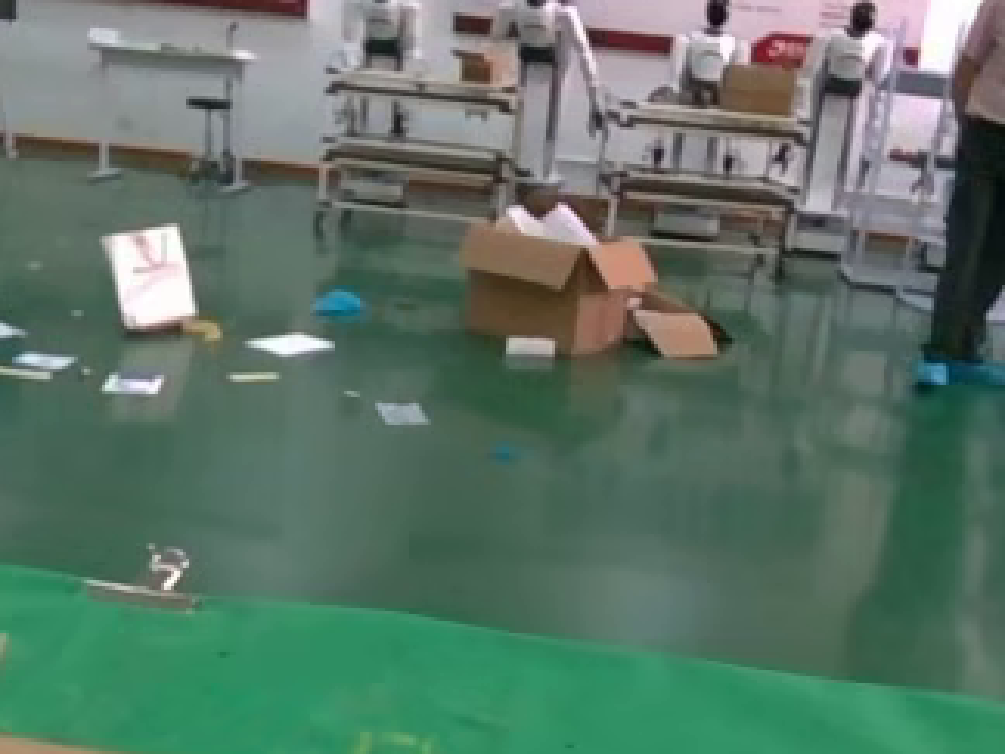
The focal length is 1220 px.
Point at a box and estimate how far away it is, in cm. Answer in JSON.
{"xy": [531, 287], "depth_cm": 428.6}
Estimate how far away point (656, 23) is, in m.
6.01
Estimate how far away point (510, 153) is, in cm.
609.4
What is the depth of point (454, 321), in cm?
474.6
